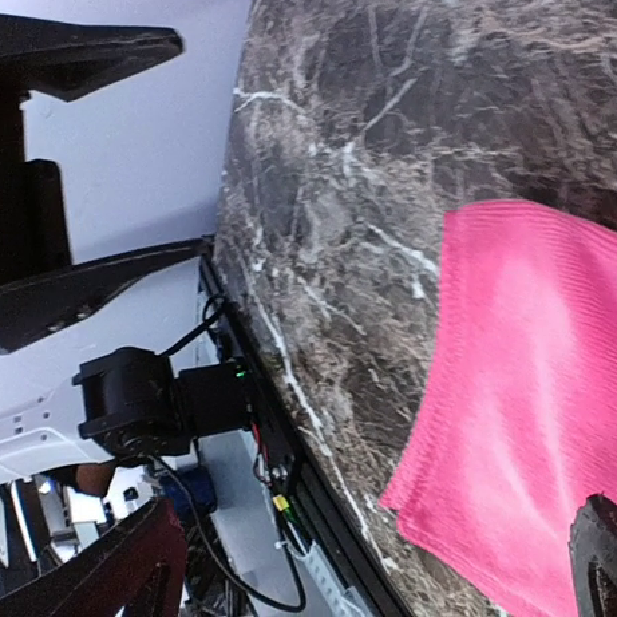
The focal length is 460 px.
the pink towel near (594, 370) lateral side relative to the gripper: Right.
the pink towel range from camera: 11.4 cm.
